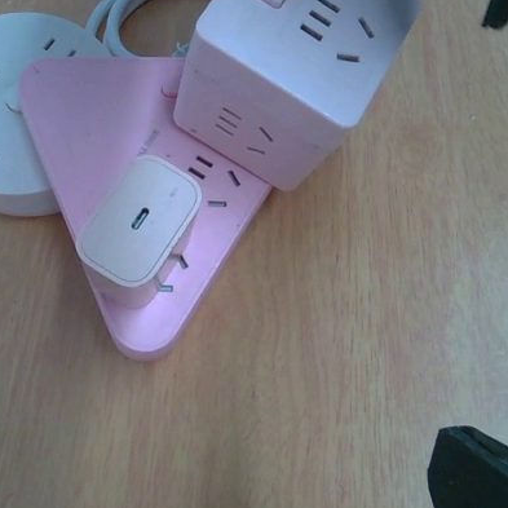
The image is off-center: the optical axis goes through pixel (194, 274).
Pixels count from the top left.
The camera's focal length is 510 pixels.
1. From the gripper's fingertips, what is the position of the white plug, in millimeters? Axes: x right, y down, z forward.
(-18, -50, 63)
